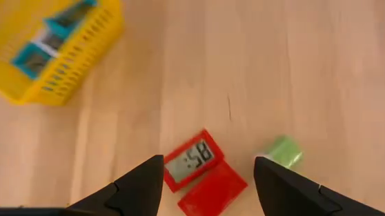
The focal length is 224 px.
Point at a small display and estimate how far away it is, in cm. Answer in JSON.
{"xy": [191, 160], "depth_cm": 21.8}
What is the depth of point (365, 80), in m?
0.231
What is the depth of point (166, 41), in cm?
25.9
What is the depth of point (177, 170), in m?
0.217
